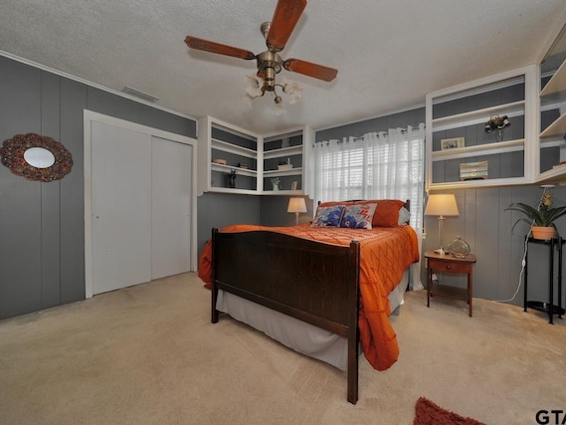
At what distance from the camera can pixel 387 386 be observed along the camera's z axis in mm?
1395

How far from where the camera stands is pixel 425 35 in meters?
1.87

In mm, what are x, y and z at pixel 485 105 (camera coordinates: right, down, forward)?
(2355, -1244, 2610)

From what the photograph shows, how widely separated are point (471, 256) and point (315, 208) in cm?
224

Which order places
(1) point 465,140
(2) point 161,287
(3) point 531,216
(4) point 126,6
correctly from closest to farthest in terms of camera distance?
(4) point 126,6 → (3) point 531,216 → (1) point 465,140 → (2) point 161,287

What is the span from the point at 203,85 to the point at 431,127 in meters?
2.74

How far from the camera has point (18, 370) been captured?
164 cm

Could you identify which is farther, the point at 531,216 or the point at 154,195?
the point at 154,195

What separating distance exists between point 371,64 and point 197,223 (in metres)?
3.27

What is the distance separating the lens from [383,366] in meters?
1.23

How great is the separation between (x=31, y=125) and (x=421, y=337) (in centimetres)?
414

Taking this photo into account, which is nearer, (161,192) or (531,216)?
(531,216)

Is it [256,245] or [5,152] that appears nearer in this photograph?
[256,245]

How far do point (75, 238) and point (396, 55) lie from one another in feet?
12.6

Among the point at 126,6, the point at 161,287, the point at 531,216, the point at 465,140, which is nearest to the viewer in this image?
the point at 126,6

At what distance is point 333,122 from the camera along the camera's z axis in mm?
3843

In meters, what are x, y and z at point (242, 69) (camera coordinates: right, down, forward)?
(-0.41, -1.47, 2.46)

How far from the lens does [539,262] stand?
2.36 meters

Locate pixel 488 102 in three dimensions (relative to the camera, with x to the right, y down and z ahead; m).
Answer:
(2.37, -1.27, 2.59)

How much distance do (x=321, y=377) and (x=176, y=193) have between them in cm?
325

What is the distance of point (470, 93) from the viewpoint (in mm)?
2673

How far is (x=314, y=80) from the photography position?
8.47 ft

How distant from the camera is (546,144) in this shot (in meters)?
2.14
